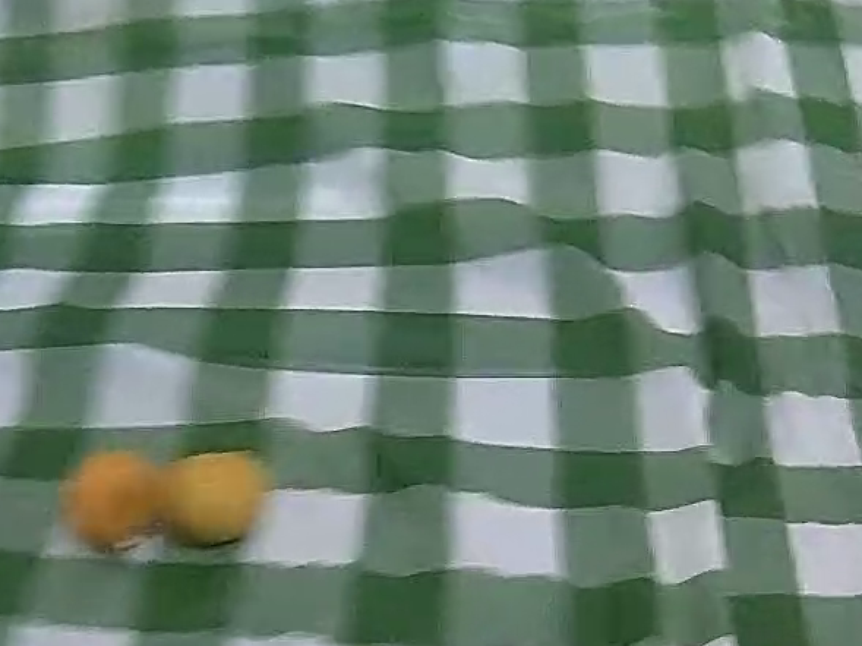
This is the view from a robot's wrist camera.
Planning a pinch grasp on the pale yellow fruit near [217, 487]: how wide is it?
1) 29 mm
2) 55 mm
1
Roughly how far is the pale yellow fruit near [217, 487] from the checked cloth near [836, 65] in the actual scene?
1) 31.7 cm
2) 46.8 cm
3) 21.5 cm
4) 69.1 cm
1
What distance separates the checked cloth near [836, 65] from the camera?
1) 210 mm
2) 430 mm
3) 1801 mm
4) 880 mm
2
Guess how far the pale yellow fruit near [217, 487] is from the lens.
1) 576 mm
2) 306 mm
2
